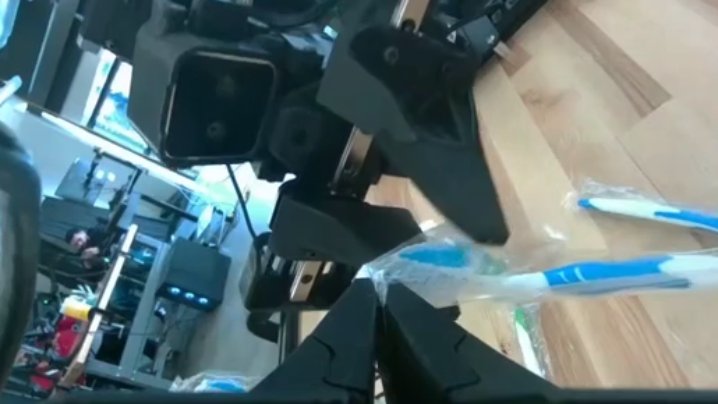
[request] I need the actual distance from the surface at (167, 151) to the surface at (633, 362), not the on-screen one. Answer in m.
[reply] 0.281 m.
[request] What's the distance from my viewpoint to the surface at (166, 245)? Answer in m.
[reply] 3.631 m.
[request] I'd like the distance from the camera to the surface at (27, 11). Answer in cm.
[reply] 400.3 cm.
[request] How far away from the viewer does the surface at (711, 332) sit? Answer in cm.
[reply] 24.9 cm.
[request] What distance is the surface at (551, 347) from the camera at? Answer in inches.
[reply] 12.5 in.
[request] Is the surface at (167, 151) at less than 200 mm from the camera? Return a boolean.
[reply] True
